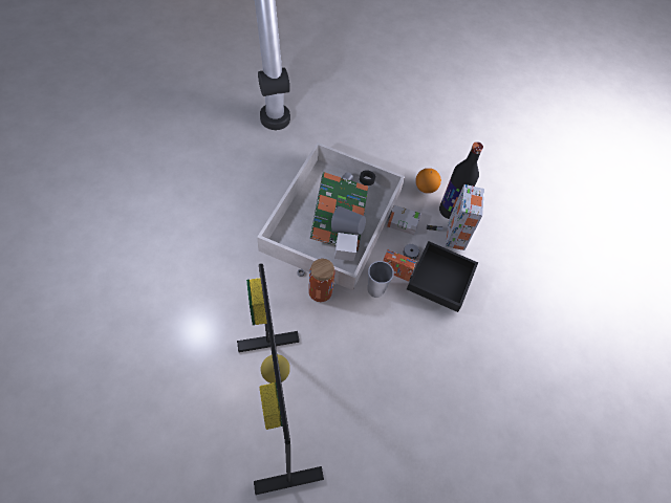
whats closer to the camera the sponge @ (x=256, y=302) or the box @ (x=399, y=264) The sponge.
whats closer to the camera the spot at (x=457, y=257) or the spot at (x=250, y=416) The spot at (x=250, y=416).
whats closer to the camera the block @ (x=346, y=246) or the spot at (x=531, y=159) The block @ (x=346, y=246).
